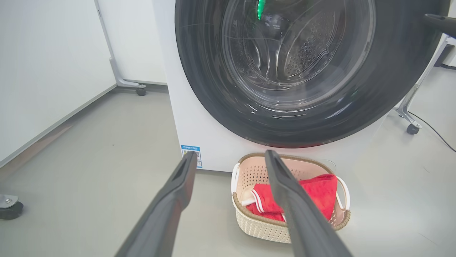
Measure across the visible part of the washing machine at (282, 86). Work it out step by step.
True span ~ 49.2 cm
Edges: (167, 86), (412, 86)
Span in pixels = 412 - 167 = 245 px
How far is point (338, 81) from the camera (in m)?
0.385
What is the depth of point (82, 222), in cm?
46.3
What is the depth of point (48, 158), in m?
0.646
